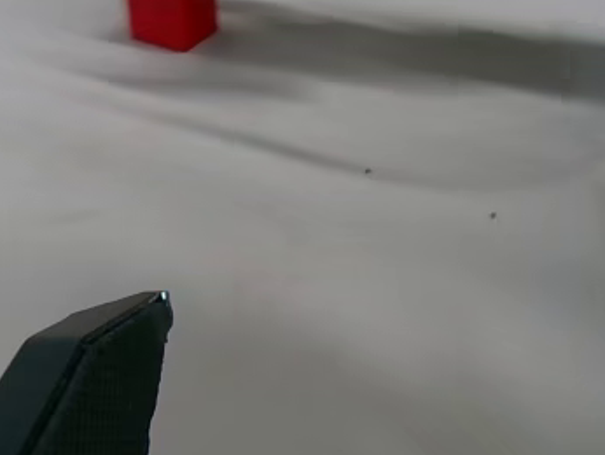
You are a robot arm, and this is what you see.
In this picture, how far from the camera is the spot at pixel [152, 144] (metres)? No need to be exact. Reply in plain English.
The spot at pixel [152, 144] appears at a camera distance of 0.27 metres.
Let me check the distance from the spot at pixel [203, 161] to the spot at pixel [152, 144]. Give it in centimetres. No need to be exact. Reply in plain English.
The distance separating the spot at pixel [203, 161] and the spot at pixel [152, 144] is roughly 2 centimetres.
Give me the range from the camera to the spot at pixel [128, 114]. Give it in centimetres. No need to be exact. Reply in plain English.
Relative to the camera, the spot at pixel [128, 114] sits at a depth of 28 centimetres.
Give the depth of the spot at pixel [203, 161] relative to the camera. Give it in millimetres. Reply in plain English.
The camera sees the spot at pixel [203, 161] at a depth of 260 millimetres.
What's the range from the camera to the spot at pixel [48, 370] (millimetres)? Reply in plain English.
In this image, the depth of the spot at pixel [48, 370] is roughly 72 millimetres.
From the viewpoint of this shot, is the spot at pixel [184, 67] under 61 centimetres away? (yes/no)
yes
